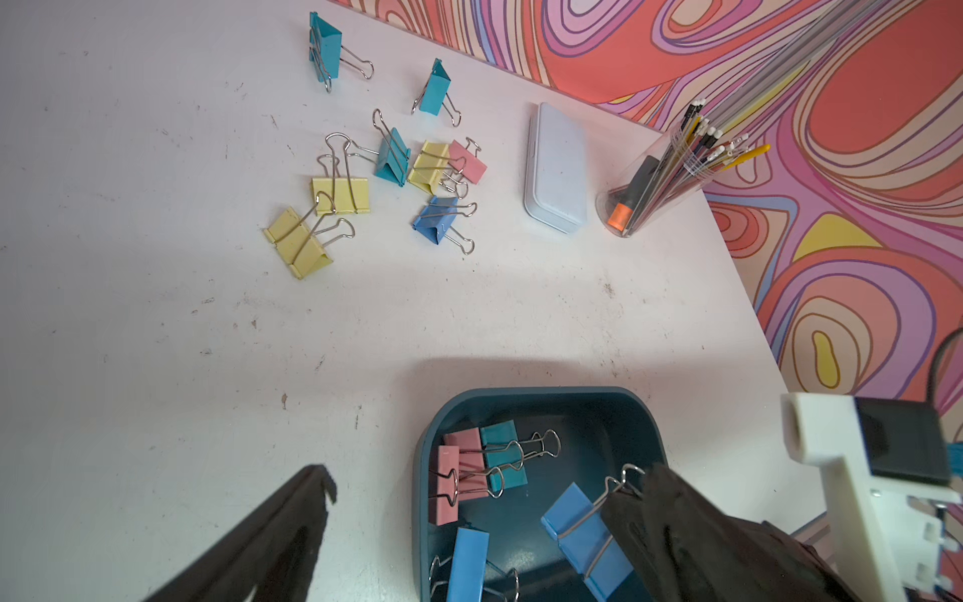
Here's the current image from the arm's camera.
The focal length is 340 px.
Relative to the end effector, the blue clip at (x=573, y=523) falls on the right.
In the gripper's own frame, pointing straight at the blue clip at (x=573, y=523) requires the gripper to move down.
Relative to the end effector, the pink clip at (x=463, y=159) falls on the left.
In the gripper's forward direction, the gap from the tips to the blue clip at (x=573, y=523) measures 6.0 cm.
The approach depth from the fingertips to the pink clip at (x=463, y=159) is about 37.7 cm.
